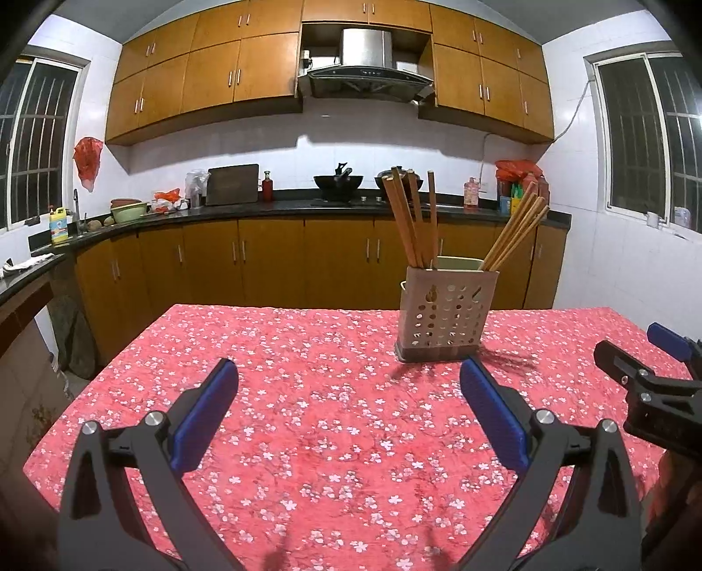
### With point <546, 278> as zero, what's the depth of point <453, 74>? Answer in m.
approx. -0.35 metres

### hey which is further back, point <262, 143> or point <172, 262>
point <262, 143>

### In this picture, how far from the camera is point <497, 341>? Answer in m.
approx. 0.43 metres

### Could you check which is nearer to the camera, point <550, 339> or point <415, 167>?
point <550, 339>

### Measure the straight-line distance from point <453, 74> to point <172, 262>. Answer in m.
approx. 2.25 metres

